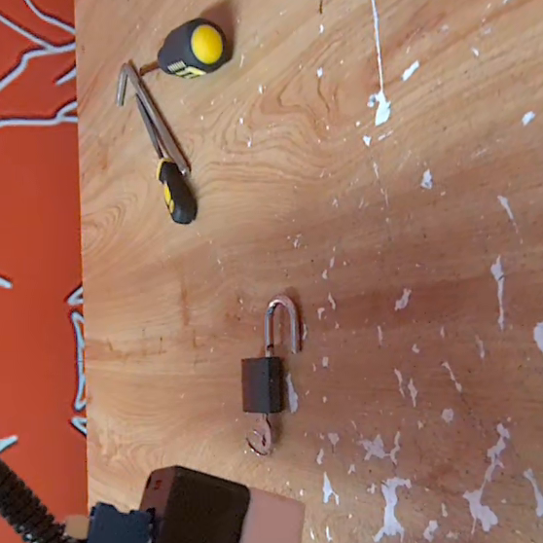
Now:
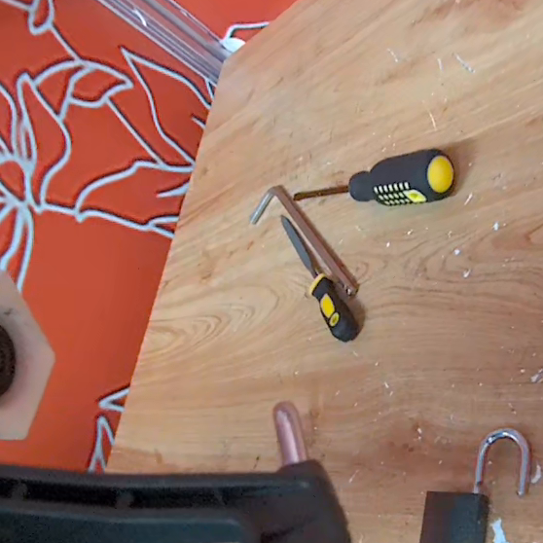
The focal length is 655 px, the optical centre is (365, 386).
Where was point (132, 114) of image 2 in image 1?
[3, 4]
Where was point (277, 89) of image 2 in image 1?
out of view
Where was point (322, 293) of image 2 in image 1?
[164, 180]
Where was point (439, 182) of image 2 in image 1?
[207, 55]
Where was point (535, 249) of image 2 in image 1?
[284, 111]
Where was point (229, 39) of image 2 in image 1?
out of view
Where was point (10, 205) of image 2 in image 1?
out of view
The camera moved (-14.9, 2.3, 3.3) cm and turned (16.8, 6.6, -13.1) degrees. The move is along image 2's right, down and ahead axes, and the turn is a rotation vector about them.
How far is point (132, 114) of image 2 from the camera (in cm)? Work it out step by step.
In image 1: (3, 4)
Lens distortion: small, but non-square pixels can throw off triangulation
Depth ≈ 75.1 cm
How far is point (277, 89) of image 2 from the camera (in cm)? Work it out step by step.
In image 1: out of view, so can't triangulate
Depth ≈ 63.6 cm
